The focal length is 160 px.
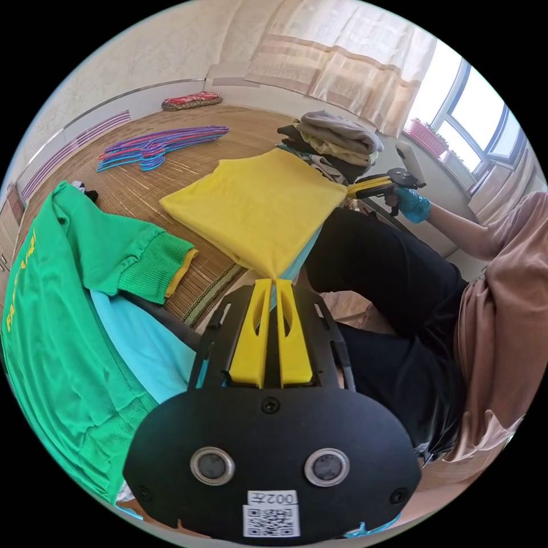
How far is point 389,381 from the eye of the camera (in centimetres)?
13.7

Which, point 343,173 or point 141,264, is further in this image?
point 343,173

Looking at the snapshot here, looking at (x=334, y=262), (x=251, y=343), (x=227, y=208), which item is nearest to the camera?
(x=251, y=343)

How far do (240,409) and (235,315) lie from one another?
0.168 ft

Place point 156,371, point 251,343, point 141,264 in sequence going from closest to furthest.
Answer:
point 251,343 → point 156,371 → point 141,264

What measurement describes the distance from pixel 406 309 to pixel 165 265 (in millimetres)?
397

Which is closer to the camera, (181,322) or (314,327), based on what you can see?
(314,327)

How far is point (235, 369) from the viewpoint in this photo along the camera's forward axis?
0.063 metres

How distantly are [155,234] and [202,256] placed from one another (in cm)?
7.4

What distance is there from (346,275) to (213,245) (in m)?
0.286

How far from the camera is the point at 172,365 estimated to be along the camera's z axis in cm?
11.0

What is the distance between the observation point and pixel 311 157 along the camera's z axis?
405 mm

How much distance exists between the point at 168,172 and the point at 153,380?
417 mm

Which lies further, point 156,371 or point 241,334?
point 156,371

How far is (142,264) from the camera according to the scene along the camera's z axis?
0.147 m

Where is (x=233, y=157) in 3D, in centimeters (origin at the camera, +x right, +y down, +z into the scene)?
(-12.2, -33.5, 36.4)

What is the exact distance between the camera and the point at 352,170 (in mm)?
387

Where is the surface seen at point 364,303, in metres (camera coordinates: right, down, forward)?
(0.549, 0.159, 0.922)

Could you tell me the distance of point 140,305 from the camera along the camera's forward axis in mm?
141

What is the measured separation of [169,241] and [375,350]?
301 mm

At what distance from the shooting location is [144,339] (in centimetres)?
11.0

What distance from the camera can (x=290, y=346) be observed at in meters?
0.073

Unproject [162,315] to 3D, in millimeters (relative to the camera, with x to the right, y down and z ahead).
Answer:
(-123, 39, 145)
